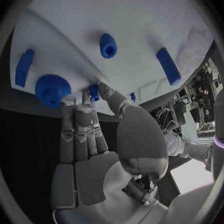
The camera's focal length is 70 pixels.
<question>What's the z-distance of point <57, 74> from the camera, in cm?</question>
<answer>Approximately 6.9 centimeters.</answer>
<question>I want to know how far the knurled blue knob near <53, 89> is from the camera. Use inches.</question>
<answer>2.7 inches or so.</answer>
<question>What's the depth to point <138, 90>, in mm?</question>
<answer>182 millimeters or so.</answer>
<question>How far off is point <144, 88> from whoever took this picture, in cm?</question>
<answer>Approximately 16.2 centimeters.</answer>
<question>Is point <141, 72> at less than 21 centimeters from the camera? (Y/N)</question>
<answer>Y</answer>
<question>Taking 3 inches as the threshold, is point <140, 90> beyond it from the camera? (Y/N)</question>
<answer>Y</answer>
